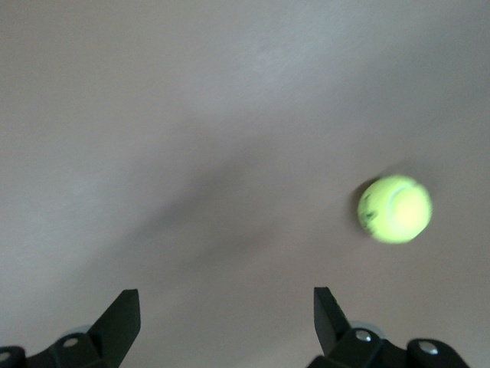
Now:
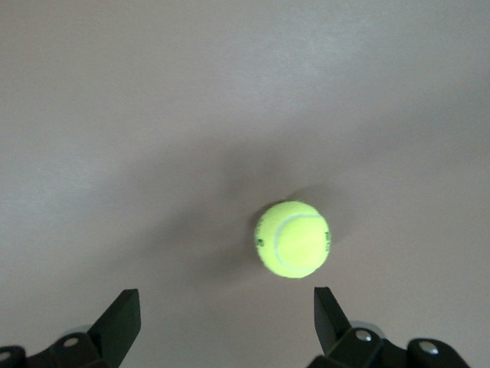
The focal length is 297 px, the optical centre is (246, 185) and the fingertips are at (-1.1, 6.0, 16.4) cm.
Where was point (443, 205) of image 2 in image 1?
out of view
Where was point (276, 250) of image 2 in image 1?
[387, 219]
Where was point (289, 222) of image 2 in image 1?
[398, 193]
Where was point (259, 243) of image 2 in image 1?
[372, 215]
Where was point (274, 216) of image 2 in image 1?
[381, 190]
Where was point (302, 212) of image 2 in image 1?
[406, 183]
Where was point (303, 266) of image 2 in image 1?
[410, 230]
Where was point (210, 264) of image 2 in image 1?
[318, 242]
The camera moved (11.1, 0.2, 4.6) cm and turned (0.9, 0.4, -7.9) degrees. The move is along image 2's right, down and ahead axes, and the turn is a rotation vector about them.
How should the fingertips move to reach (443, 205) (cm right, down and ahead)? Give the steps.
Match in image 1: out of view, so can't triangulate
Depth by eye: about 29.3 cm
Right of the camera: about 19.6 cm
Down from the camera: about 2.1 cm
Offset = (right, down, depth) - fingertips = (19.6, 2.1, 29.3) - (-1.1, 6.0, 16.4) = (20.7, -3.9, 12.9) cm
Would the fingertips close on that exact spot? no
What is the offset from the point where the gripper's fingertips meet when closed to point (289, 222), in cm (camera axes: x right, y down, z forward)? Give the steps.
Match in image 1: (398, 193)
Lens distortion: small
Corrected for the turn = (398, 193) rotated by (-0.9, -0.4, 7.9) degrees = (393, 218)
Shift in x = 393 - 289 = 104 px
Pixels from centre = 393 - 246 = 147 px
Depth = (focal length * move right - pixels from centre * move ahead) / shift = (297 * 11.1 - 147 * 4.6) / 104 = (3296.7 - 676.2) / 104 = 2620.5 / 104 = 25.2 cm
Right of the camera = (x - centre x) * depth / focal length = (289 - 246) * 25.2 / 297 = 3.6 cm
Down from the camera = (y - centre y) * depth / focal length = (222 - 185) * 25.2 / 297 = 3.1 cm
Offset = (right, down, depth) - fingertips = (3.6, 3.1, 25.2) - (-1.1, 6.0, 16.4) = (4.7, -2.9, 8.8) cm
Would the fingertips close on that exact spot? no
